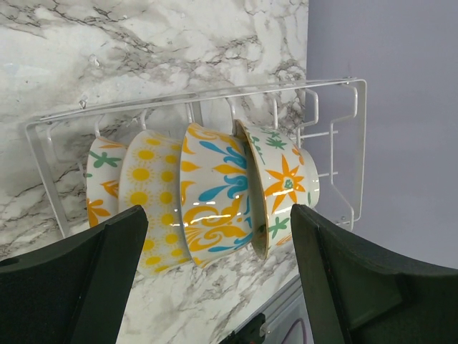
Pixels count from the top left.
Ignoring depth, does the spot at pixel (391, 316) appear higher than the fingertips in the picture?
No.

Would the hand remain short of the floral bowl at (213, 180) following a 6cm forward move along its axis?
no

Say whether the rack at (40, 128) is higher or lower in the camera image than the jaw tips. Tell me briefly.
The rack at (40, 128) is higher in the camera image.

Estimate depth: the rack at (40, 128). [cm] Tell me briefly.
The range from the camera to the rack is 24.9cm.

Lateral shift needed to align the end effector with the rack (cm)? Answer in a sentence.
The lateral shift required before the jaws line up with the rack is 16.3cm left.

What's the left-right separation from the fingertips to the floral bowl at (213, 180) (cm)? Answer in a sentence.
The off-center distance of the floral bowl at (213, 180) from the gripper centerline is 0.4cm left.

